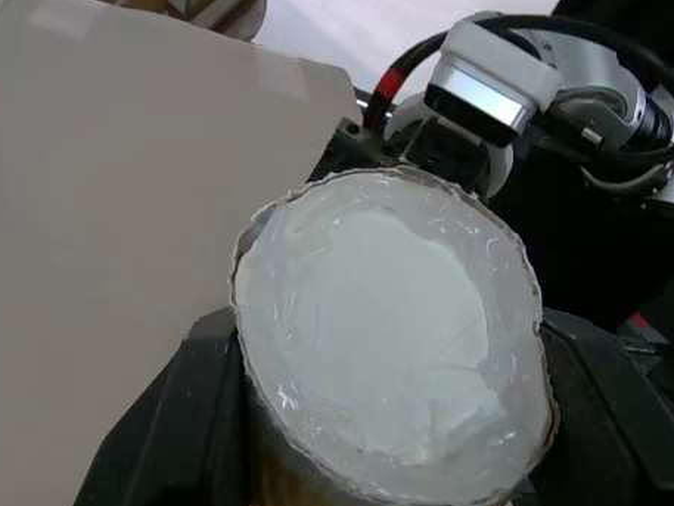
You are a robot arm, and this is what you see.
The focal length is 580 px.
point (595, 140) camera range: 0.260 meters
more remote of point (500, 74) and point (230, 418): point (500, 74)
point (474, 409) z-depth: 0.073 meters
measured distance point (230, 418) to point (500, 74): 0.189 meters
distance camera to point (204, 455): 0.060 meters
